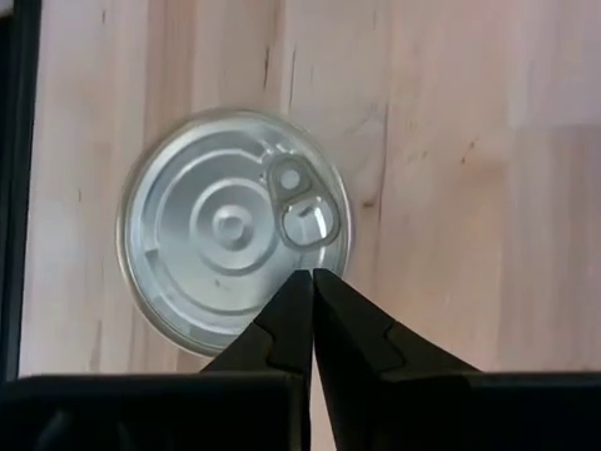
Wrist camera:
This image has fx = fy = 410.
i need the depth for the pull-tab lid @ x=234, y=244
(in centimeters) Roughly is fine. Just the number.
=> 14
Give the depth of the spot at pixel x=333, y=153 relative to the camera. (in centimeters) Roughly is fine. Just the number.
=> 17
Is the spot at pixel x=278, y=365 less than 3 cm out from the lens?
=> No.
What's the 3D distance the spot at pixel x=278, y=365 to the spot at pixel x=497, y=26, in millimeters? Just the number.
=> 157
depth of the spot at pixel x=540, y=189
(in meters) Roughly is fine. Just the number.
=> 0.15
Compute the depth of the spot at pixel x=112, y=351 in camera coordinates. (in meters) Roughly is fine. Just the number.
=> 0.20
